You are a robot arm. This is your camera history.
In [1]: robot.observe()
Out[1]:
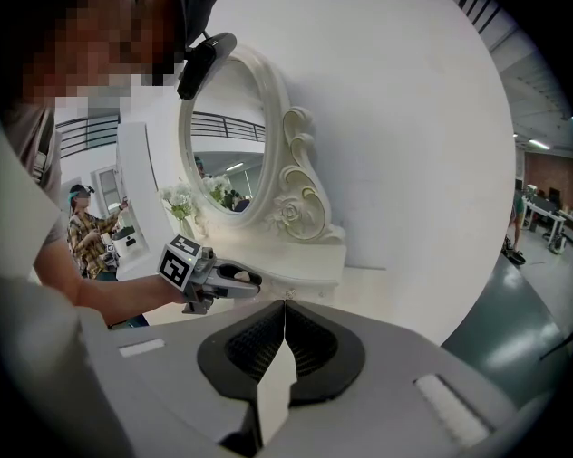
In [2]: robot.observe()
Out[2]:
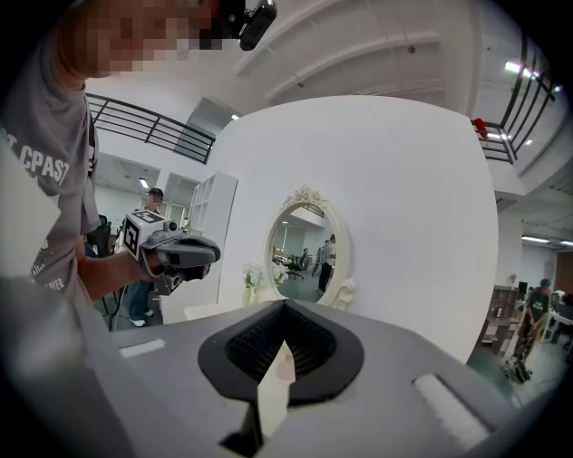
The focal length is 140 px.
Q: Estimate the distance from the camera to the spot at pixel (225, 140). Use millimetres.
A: 2337 mm
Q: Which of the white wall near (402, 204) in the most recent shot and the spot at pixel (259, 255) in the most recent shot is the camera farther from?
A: The spot at pixel (259, 255) in the most recent shot
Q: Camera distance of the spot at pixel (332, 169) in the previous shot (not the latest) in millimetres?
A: 288 mm
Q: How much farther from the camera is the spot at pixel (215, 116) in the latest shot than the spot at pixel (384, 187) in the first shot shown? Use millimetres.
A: 2826 mm
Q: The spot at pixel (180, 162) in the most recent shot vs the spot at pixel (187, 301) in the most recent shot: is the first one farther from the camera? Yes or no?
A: Yes
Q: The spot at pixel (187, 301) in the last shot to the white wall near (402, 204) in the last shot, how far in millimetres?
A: 2004 mm
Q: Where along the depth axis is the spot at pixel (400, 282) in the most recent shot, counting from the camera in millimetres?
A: 408 mm
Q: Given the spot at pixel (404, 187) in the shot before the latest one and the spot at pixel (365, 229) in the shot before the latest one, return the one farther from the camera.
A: The spot at pixel (365, 229) in the shot before the latest one
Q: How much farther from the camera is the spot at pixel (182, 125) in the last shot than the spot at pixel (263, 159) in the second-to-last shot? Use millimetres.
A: 2120 mm
